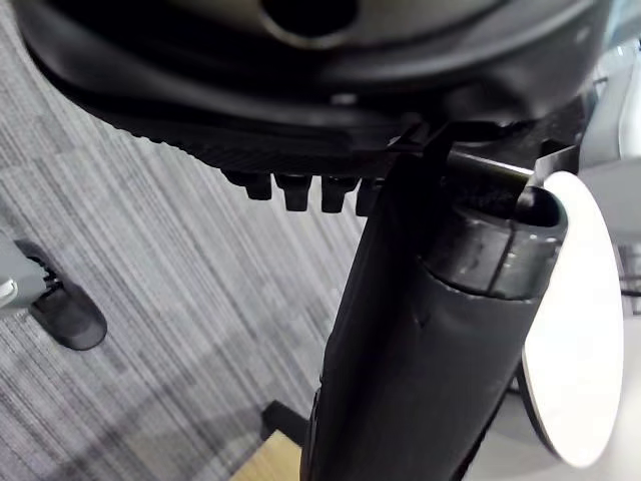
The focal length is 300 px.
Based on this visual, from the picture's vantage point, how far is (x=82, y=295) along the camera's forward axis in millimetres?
528

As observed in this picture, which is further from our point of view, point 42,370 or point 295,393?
point 295,393

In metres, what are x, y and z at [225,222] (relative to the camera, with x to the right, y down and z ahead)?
(-0.245, -0.075, 0.679)

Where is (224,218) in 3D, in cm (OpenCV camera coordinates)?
(-24.7, -8.4, 67.8)

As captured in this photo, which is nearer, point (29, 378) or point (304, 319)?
point (29, 378)

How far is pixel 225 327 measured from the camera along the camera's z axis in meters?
0.659

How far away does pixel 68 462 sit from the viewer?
0.493m

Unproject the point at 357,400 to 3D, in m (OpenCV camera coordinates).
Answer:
(0.005, 0.032, 0.065)

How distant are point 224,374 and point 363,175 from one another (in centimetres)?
68.0

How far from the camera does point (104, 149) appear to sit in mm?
568

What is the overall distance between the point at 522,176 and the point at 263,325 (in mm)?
708

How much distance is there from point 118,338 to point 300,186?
1.992ft

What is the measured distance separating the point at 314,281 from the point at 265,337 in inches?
7.54

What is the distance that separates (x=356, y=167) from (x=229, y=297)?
2.133 ft

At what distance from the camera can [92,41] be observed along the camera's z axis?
1.60 inches

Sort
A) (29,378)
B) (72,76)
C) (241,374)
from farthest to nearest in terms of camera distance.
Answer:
1. (241,374)
2. (29,378)
3. (72,76)

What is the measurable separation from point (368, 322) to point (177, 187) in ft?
2.226

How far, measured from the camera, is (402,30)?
0.125 ft

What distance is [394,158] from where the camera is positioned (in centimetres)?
6.8

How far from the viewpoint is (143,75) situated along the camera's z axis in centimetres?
4.4

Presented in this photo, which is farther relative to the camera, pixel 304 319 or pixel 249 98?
pixel 304 319

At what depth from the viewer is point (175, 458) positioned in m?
0.581

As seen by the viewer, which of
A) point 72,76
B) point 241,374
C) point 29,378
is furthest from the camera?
point 241,374
